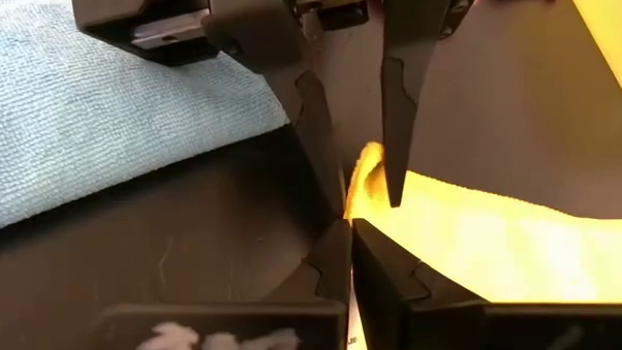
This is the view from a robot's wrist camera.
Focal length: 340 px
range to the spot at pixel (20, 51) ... 13.4 cm.
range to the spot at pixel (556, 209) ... 17.8 cm.
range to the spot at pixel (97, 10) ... 10.9 cm.
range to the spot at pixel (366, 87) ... 20.1 cm.
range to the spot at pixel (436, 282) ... 6.4 cm.
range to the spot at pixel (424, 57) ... 11.0 cm.
